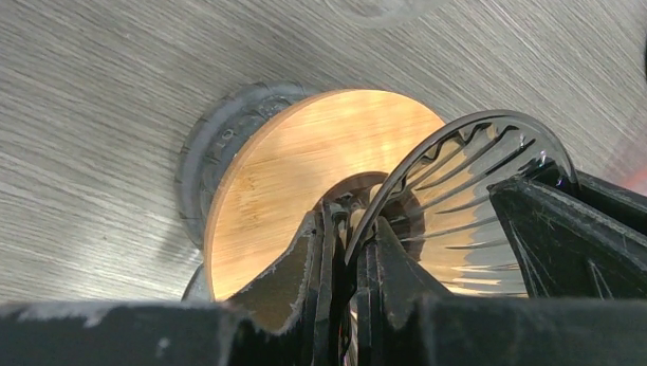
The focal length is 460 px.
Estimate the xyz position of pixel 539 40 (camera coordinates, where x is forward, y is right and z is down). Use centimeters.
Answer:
(35.1, 17.4, -11.4)

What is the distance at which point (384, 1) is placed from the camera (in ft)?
0.922

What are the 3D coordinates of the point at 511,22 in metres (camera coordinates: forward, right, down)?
(0.333, 0.143, -0.122)

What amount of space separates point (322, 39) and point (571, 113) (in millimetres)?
251

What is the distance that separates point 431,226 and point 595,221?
59mm

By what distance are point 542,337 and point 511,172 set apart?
0.460 feet

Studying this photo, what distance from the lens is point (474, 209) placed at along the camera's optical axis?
17.1cm

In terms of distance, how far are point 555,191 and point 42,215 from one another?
0.740 feet

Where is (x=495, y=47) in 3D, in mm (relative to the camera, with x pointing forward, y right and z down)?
(331, 129, -102)

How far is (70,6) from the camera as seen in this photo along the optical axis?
0.697 feet

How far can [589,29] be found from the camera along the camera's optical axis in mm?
375

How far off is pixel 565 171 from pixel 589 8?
0.300 meters

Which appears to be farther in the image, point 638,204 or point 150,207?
point 150,207

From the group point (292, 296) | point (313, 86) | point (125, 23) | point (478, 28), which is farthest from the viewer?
point (478, 28)

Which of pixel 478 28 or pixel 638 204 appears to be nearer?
pixel 638 204

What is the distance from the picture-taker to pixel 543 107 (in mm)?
370

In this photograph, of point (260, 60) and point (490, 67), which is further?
point (490, 67)

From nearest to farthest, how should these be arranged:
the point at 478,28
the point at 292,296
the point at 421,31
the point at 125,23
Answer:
the point at 292,296 → the point at 125,23 → the point at 421,31 → the point at 478,28

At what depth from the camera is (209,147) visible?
0.828 ft

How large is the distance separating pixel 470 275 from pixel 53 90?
20.3cm

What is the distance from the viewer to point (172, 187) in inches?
9.87

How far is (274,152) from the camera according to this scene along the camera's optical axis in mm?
157

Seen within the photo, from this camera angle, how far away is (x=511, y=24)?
334 mm
